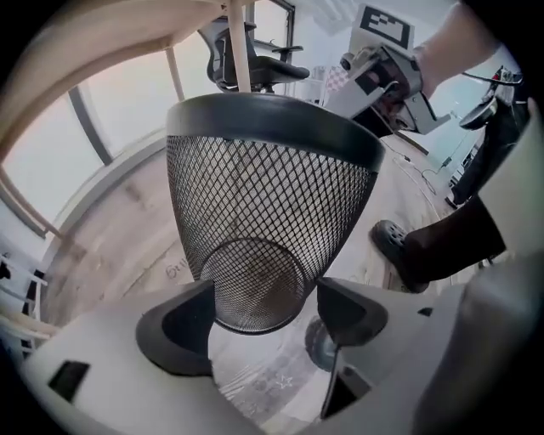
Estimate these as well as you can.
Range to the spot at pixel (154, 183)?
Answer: 49.3 centimeters
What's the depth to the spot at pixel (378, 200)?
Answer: 47.6 centimeters
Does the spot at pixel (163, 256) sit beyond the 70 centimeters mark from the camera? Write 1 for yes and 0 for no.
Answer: 0
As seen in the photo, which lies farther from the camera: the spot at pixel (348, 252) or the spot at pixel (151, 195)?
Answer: the spot at pixel (151, 195)
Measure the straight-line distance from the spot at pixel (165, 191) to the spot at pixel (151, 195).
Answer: 7.3 centimeters
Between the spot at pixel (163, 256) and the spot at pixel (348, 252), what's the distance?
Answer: 54.8 centimeters
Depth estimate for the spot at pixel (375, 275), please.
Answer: 29.8 centimeters
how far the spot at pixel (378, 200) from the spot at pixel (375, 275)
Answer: 35.9 centimeters
